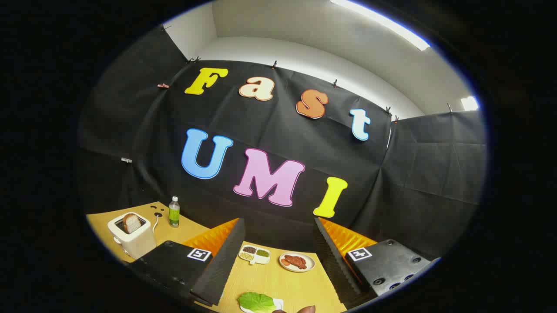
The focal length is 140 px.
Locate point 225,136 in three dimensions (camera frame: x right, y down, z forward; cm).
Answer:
(-33.0, -17.0, 77.4)

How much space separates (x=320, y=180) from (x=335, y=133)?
1.168 ft

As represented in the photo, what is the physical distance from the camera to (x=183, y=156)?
2.413 ft

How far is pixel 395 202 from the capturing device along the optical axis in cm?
70.2

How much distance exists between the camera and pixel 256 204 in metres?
0.76

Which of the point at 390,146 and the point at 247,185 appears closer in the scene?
the point at 247,185

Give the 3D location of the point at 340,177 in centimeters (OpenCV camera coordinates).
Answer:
(35.7, 11.0, 83.0)

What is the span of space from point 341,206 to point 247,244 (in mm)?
629

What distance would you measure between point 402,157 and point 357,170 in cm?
41.3

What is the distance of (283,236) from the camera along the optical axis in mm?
761

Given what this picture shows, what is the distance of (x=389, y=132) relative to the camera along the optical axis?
923 millimetres

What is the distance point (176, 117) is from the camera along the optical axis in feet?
2.44

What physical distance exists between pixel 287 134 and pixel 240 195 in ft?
1.58

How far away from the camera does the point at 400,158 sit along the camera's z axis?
0.80 meters

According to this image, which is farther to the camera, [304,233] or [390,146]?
[390,146]

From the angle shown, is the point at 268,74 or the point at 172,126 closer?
the point at 172,126

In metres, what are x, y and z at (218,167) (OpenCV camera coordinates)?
(-0.365, 0.036, 0.756)

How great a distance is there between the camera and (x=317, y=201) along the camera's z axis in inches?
31.49

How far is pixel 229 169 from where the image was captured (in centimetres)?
76.2

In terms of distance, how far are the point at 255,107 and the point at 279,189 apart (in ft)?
1.91

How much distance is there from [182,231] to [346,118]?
1289 mm
